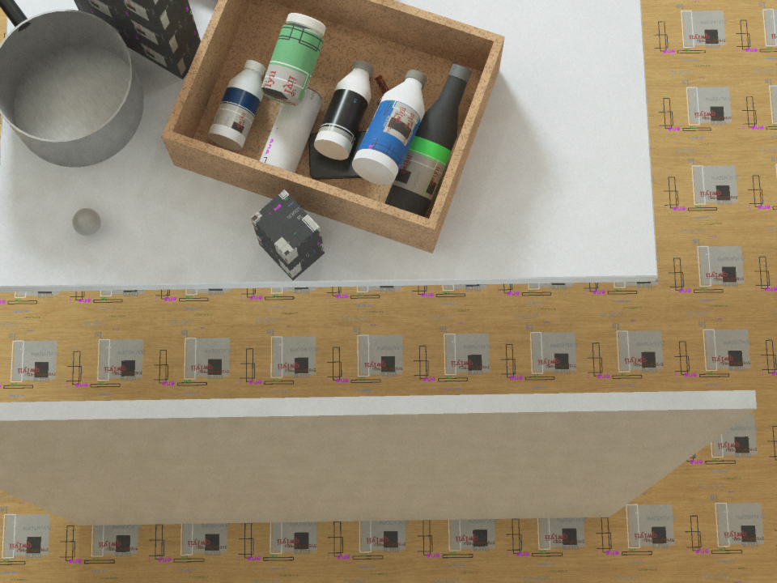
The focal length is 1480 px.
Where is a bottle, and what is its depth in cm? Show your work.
Location: (238, 108)
Opposite edges: (222, 146), (257, 61)
Size in pixels = √((257 − 222)² + (146 − 61)²) = 92 px
True size ≈ 13.4 cm
Distance from the camera = focal length × true size ÷ size in pixels = 1480 × 13.4 ÷ 92 = 215.6 cm
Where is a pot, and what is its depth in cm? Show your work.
Location: (68, 86)
Opposite edges: (72, 10), (72, 167)
Size in pixels = 167 − 10 = 157 px
True size ≈ 22.3 cm
Distance from the camera = focal length × true size ÷ size in pixels = 1480 × 22.3 ÷ 157 = 210.2 cm
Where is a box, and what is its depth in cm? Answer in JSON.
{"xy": [288, 235], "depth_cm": 200.3}
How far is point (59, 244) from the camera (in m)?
2.138
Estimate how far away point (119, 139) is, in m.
2.138
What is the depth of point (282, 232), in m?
2.004
